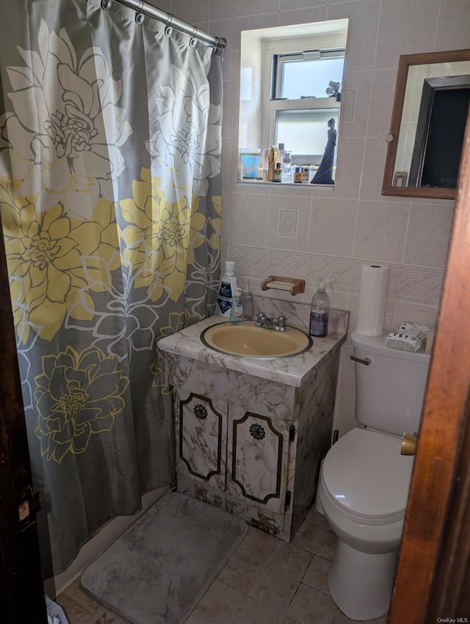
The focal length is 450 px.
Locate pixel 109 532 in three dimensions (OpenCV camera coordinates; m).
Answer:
(-0.51, 0.89, 1.82)

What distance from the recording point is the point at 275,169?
1.97 m

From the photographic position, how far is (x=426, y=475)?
0.46m

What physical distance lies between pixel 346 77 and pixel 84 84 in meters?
0.97

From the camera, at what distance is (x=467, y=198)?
0.38 metres

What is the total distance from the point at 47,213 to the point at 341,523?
132cm

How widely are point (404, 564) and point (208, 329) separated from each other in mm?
1485

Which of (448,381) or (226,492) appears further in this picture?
(226,492)

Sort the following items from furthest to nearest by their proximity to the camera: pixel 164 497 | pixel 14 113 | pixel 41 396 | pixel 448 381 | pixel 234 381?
pixel 164 497
pixel 234 381
pixel 41 396
pixel 14 113
pixel 448 381

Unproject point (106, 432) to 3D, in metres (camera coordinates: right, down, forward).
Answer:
(-0.47, 0.44, 1.63)

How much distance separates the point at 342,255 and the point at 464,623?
1.53 meters

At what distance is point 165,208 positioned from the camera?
1.75 metres

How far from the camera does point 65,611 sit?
1.55 m

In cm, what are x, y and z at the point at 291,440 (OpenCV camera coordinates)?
(21, 48, 169)

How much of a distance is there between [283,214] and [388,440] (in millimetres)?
1018

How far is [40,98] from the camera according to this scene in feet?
3.99

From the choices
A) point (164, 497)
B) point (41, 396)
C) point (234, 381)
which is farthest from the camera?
point (164, 497)

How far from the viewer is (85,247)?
1.43 m

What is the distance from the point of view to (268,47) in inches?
78.9

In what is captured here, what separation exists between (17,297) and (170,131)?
864 mm

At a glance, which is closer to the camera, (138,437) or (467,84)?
(467,84)

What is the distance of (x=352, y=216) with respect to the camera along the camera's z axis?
5.95 ft

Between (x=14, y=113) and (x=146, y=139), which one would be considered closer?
(x=14, y=113)
